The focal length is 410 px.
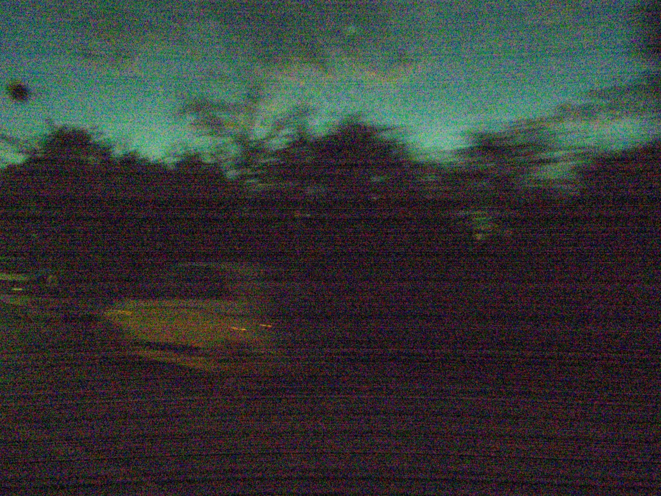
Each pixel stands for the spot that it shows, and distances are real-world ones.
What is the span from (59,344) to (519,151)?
905 centimetres

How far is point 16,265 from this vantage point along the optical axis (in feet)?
76.2

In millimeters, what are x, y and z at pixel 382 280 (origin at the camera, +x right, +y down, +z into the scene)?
(1152, 702, 8953)

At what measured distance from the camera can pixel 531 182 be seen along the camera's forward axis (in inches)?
252

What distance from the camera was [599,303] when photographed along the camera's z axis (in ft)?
22.1

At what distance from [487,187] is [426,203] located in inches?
54.5

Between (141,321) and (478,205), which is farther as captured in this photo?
(478,205)

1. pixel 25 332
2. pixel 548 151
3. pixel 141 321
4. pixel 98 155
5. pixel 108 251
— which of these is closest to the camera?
pixel 141 321

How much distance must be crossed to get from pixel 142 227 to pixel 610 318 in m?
13.3

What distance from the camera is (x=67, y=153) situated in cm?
1623

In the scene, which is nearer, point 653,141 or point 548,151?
point 548,151

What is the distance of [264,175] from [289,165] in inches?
49.0

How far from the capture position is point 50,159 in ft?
51.5

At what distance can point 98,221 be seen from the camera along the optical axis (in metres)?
13.7

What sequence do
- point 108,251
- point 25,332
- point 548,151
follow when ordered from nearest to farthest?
1. point 548,151
2. point 25,332
3. point 108,251

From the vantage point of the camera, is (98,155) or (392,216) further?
(98,155)

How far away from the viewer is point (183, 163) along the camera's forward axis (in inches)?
473

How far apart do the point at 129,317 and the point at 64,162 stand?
12343 millimetres

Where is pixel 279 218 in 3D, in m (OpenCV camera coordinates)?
(-1.14, -0.63, 9.02)

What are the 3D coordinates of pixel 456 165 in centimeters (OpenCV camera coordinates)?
(336, -213, 1094)

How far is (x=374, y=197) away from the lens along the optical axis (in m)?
9.14

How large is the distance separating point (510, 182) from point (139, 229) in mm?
10924

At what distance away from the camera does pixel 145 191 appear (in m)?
10.2
